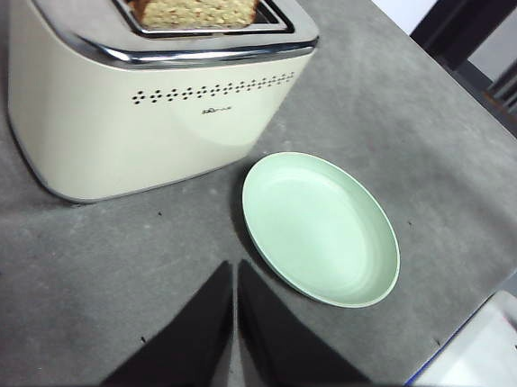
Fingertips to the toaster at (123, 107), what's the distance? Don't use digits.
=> twenty centimetres
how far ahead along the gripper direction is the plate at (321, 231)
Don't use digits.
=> thirty-three centimetres
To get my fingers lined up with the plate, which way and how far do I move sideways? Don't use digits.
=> ten centimetres right
